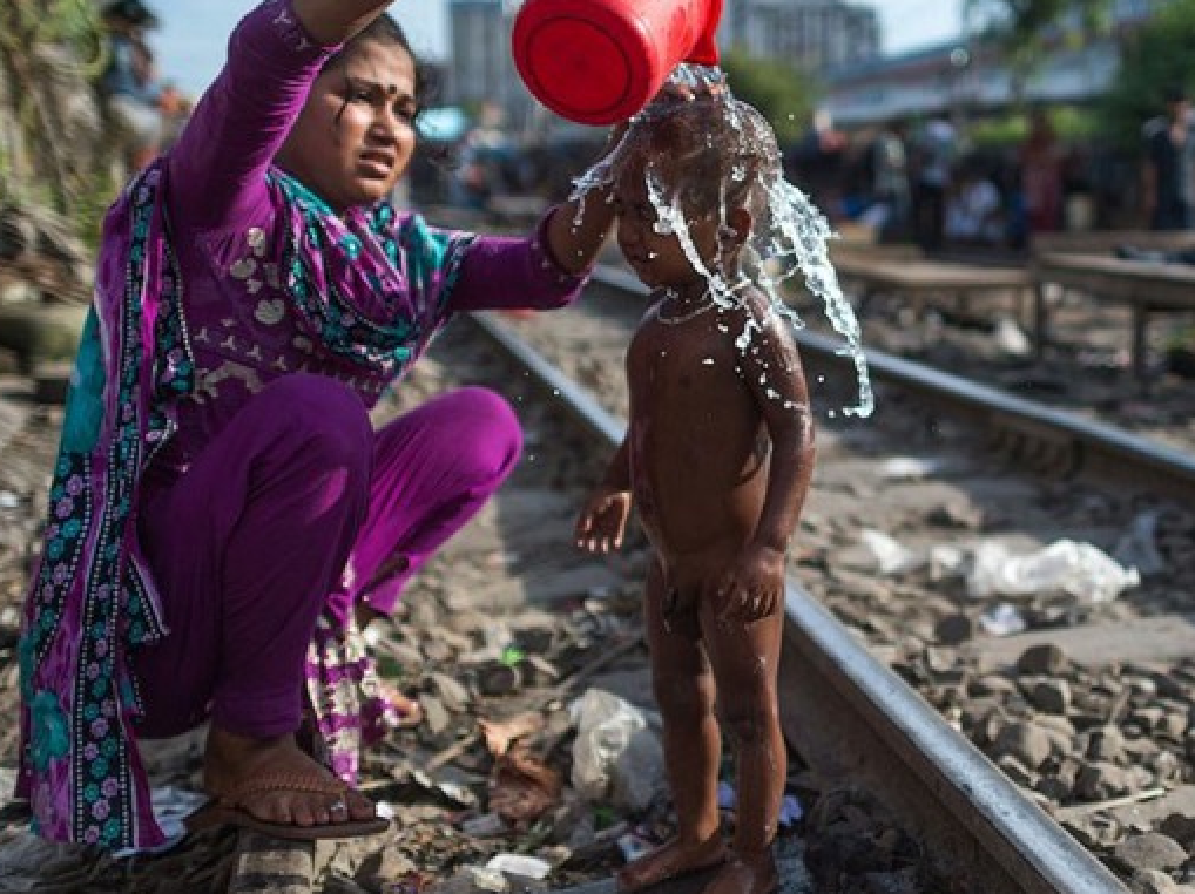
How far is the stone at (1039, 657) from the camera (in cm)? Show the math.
Edges: (1017, 660), (1069, 660)
Actual size ≈ 13.0 cm
Apparent size = 1069 - 1017 = 52 px
Focal length ≈ 1320 px
Distance from the camera = focal length * actual size / apparent size = 1320 * 13.0 / 52 = 330.0 cm
